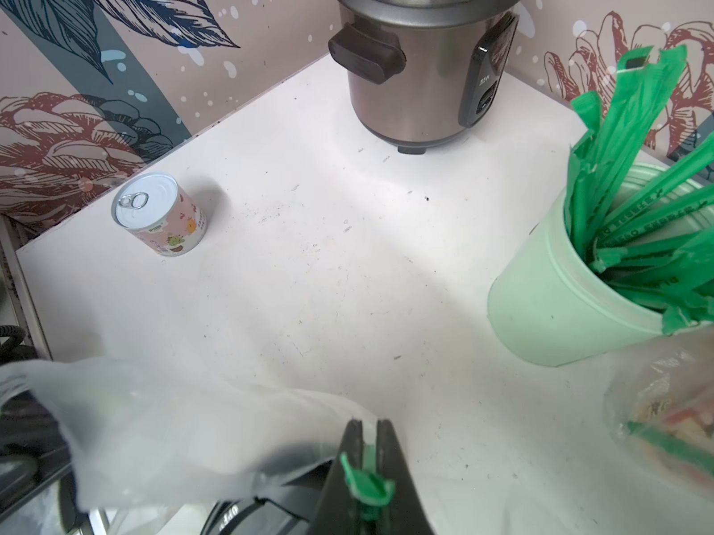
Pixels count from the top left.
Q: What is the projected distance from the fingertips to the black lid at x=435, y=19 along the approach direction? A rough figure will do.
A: 257 millimeters
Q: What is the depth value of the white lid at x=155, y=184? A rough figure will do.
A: 349 millimeters
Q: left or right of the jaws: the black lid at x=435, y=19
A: right
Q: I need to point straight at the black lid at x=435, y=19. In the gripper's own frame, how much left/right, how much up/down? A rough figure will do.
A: 54 millimeters right / 149 millimeters up
